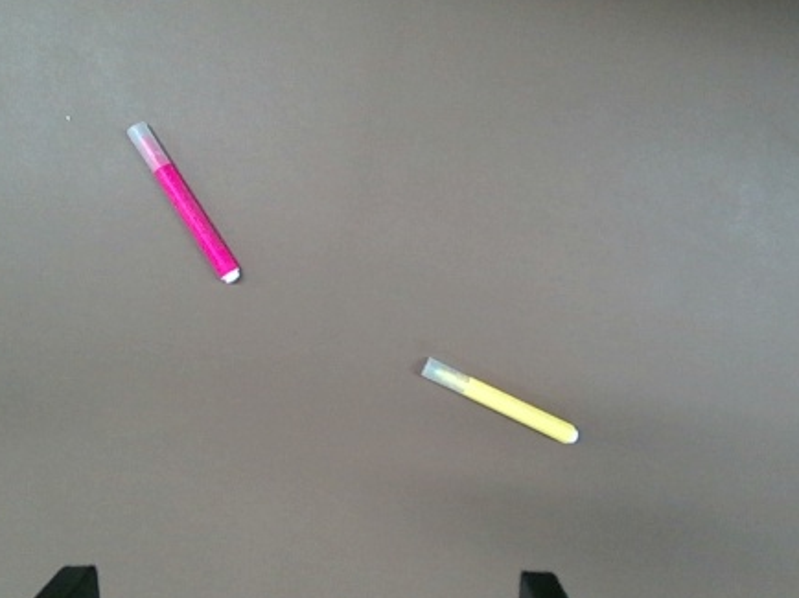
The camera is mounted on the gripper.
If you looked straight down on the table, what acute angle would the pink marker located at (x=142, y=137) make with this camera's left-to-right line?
58 degrees
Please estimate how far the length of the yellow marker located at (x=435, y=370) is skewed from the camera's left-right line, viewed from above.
26 degrees
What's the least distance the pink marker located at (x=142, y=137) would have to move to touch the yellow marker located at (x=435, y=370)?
15.9 cm
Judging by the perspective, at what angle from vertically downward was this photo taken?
7 degrees
